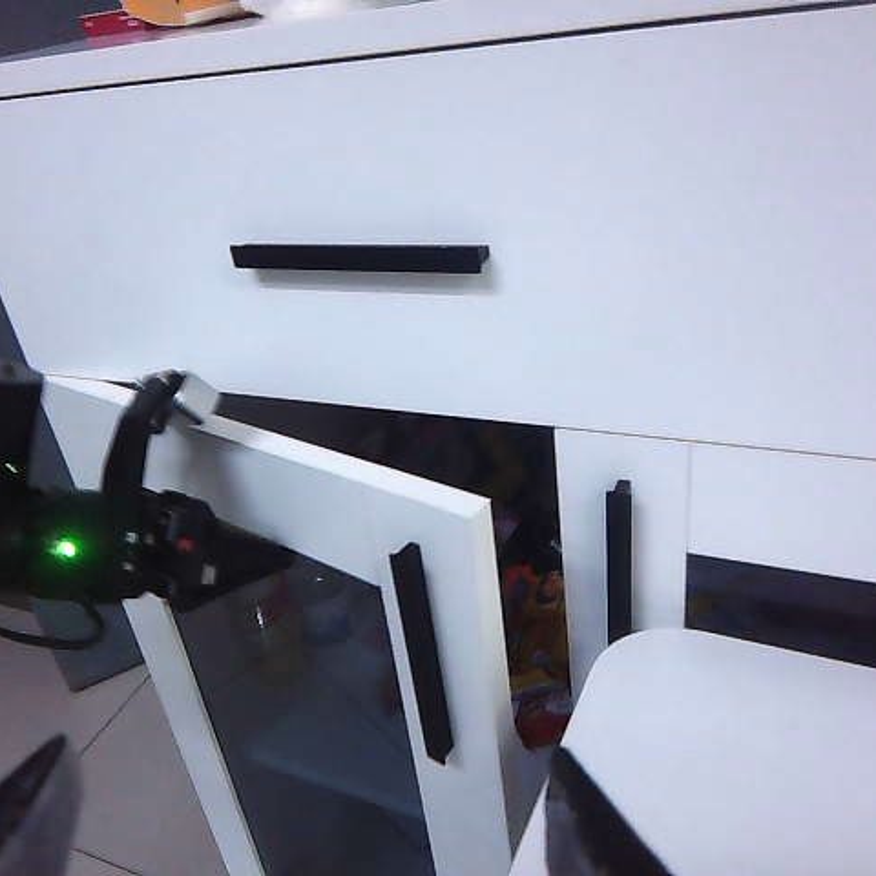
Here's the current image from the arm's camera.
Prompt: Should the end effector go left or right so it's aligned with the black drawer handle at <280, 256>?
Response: left

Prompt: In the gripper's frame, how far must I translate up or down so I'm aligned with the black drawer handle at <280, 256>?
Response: down 7.0 cm

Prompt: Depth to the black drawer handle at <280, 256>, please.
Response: 44.6 cm

